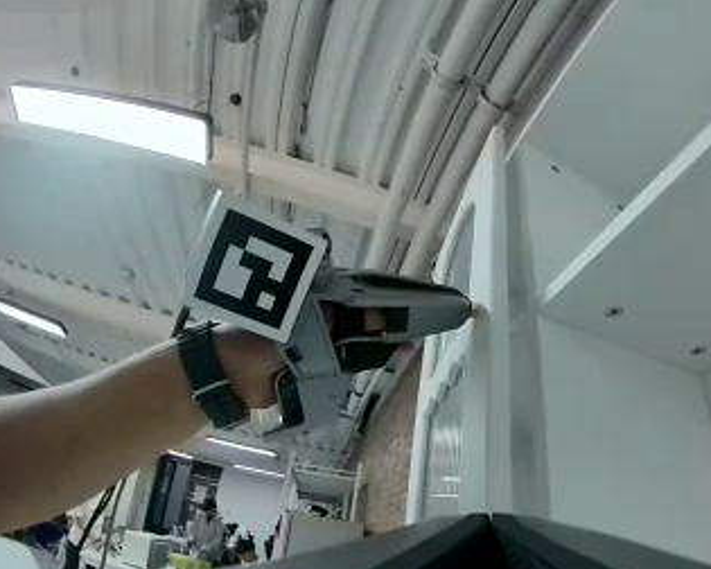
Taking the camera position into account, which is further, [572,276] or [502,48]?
[502,48]

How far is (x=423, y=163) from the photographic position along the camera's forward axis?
1.19m

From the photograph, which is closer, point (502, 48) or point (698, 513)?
point (698, 513)

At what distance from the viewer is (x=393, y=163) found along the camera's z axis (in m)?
1.67

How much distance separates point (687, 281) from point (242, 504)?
494.8cm

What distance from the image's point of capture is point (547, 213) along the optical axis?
0.33m

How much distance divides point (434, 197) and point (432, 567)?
1.30m

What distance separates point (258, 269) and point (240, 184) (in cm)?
162.2

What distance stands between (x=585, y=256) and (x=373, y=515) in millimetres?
2423

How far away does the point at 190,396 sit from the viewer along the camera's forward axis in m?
0.25

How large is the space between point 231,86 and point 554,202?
65.09 inches

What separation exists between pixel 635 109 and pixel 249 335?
20.04 inches

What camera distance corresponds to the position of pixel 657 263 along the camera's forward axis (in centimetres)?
16.8

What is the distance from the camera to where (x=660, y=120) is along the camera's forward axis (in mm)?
324

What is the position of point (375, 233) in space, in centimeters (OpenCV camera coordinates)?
(8.1, -21.4, 149.2)

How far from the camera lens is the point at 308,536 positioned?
1.94 meters

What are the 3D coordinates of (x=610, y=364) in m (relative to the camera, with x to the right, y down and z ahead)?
(0.204, 0.061, 0.218)

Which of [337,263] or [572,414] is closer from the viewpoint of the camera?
[572,414]

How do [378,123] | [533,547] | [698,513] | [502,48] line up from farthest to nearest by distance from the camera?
[378,123] > [502,48] > [698,513] > [533,547]

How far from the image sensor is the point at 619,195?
1.356ft

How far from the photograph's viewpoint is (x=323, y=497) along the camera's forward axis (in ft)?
10.55

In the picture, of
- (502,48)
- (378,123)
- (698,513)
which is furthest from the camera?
(378,123)

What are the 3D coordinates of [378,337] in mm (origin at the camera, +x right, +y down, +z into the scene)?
(15, 36, 238)
